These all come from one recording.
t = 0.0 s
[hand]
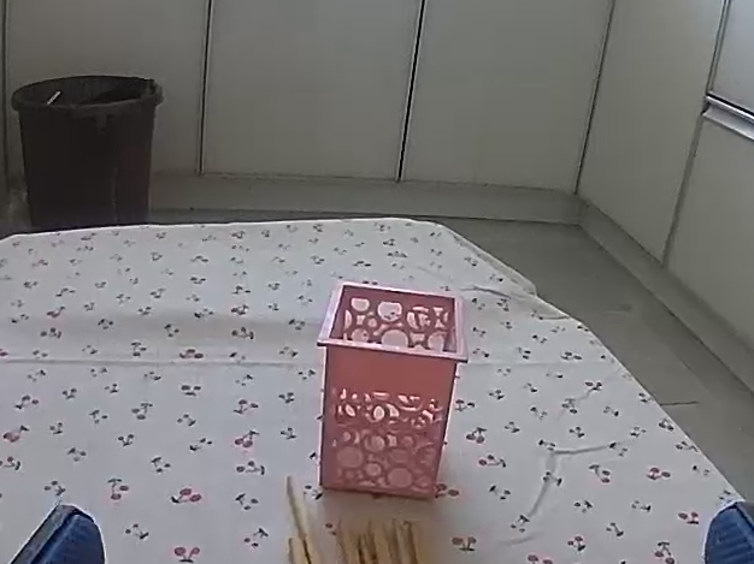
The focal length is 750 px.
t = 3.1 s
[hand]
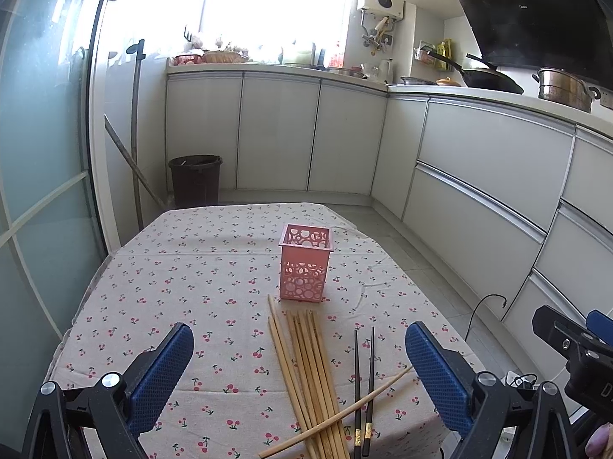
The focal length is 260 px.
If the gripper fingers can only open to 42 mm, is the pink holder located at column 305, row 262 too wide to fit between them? yes
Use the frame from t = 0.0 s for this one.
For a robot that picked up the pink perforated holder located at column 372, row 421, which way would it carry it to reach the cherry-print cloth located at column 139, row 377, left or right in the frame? left
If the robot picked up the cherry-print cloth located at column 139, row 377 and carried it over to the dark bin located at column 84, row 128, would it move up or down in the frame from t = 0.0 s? up
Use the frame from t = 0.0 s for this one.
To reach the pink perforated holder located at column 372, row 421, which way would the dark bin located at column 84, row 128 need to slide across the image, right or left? right
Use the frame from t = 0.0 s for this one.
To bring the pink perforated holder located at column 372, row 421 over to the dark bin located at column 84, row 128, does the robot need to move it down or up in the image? up
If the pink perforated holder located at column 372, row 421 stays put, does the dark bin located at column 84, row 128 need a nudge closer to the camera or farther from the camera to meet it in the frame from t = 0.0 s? closer
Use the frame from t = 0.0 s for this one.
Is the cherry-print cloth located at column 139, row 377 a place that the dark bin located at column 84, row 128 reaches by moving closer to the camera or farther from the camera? closer
